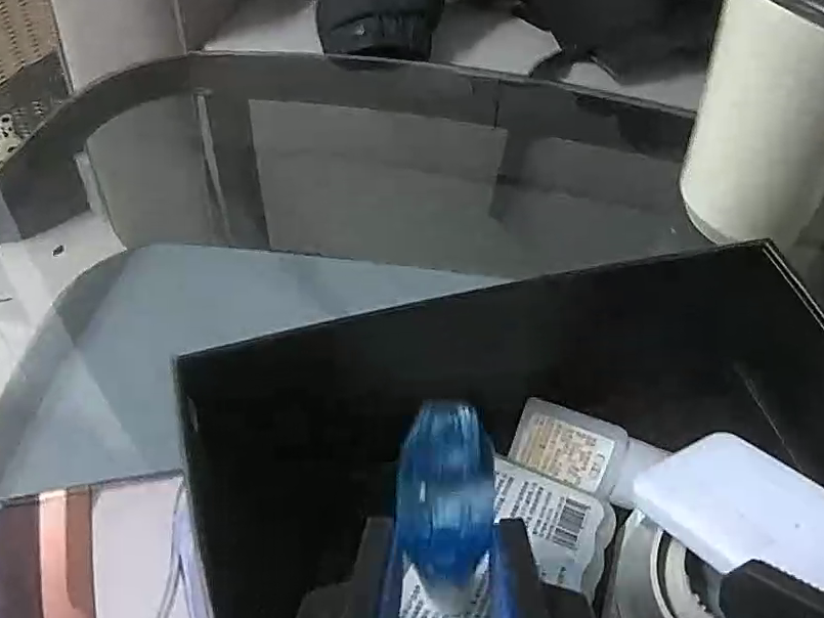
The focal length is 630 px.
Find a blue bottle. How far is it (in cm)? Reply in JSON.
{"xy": [442, 482], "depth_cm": 11.4}
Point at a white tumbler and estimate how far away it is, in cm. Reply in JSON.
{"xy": [800, 71], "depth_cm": 20.1}
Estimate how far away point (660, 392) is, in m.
0.202
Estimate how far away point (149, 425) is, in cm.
21.0
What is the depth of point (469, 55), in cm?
57.7
